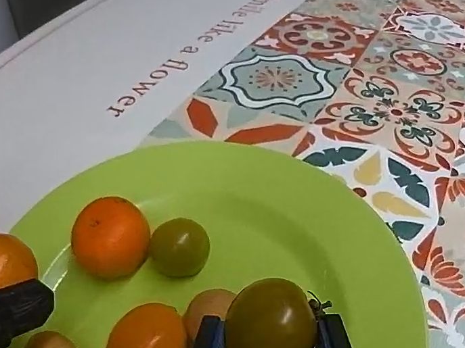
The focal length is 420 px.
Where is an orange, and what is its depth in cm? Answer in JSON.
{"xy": [112, 232], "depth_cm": 18.3}
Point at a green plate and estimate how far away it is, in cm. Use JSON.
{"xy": [273, 217], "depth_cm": 21.6}
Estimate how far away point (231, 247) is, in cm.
21.1
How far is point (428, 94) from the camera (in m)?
0.31
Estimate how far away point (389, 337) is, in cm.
16.5
